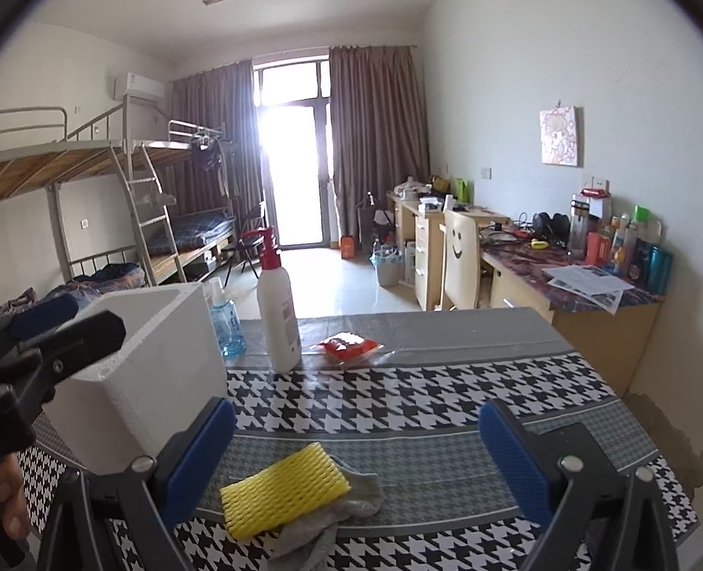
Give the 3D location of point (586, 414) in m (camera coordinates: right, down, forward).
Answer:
(0.296, 0.153, 0.267)

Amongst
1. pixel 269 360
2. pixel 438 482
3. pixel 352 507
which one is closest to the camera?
pixel 352 507

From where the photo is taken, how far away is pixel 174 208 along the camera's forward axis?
11.619 ft

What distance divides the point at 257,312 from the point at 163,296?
2103 millimetres

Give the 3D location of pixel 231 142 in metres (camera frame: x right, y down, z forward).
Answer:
(-1.439, -1.753, 3.160)

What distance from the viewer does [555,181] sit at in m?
1.183

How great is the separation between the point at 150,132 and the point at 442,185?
3541mm

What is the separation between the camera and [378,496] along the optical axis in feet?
0.697

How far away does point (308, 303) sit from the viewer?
243.2cm

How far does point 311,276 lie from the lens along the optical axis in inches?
118.16

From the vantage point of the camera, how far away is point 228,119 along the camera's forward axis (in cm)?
318.3

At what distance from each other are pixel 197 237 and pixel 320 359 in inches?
112.55

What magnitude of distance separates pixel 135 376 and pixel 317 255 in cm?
349.1

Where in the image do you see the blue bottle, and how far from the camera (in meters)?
[227, 324], 0.430 meters

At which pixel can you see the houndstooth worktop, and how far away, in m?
[429, 397], 0.342 m

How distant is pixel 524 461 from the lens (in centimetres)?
6.4

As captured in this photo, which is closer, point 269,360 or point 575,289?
point 269,360

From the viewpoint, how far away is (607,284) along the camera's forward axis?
2.091ft

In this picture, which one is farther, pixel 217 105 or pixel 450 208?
pixel 217 105
